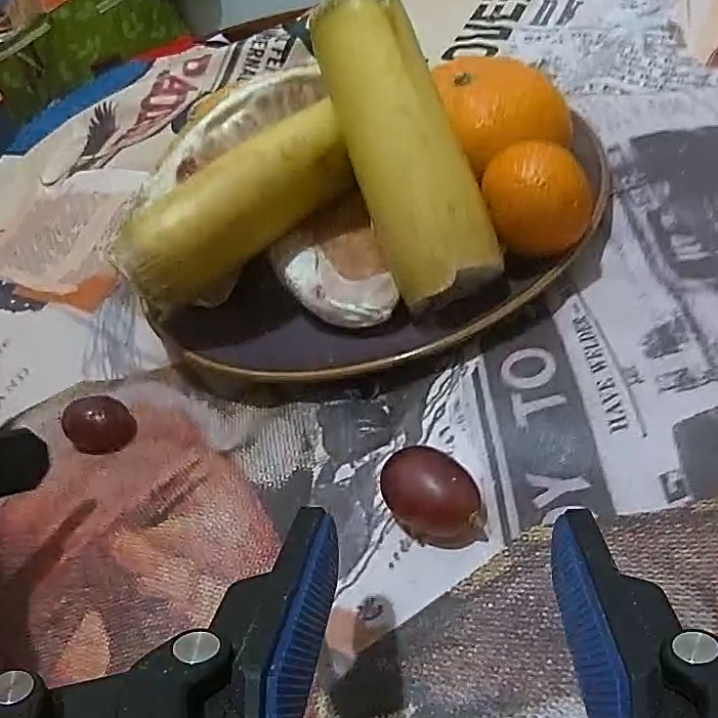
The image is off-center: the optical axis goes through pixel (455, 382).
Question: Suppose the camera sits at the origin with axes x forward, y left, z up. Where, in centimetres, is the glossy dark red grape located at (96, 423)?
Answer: (19.8, 11.9, -1.7)

